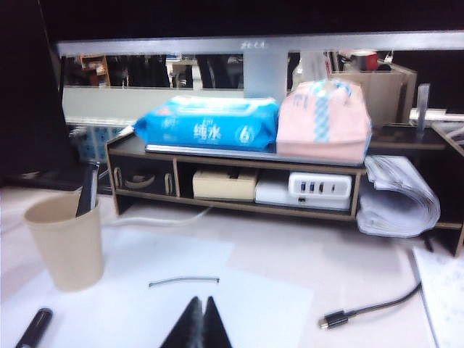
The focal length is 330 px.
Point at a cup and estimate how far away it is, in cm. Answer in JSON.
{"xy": [67, 243], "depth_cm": 33.6}
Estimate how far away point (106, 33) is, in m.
0.488
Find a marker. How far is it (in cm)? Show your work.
Pixel: (32, 328)
Edges: (28, 325), (43, 334)
Size in the image = sqrt((43 - 28)**2 + (334 - 325)**2) = 17 px
Actual size ~ 1.7 cm
Depth = focal length * actual size / size in the image = 330 * 1.7 / 17 = 33.0 cm
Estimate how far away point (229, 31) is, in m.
0.444
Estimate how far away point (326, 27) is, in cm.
41.3
